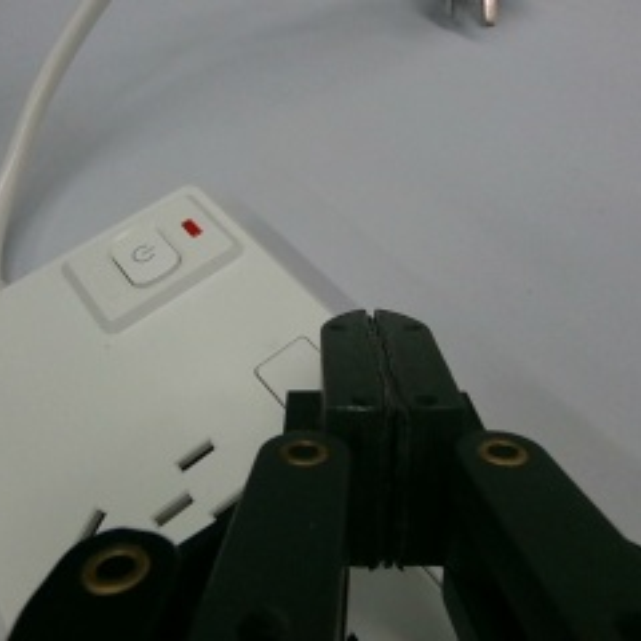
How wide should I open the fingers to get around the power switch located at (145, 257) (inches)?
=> 0.5
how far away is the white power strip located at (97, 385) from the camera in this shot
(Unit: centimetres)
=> 12.4
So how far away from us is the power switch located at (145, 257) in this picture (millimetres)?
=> 140
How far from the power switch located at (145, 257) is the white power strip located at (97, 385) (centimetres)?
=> 3.4
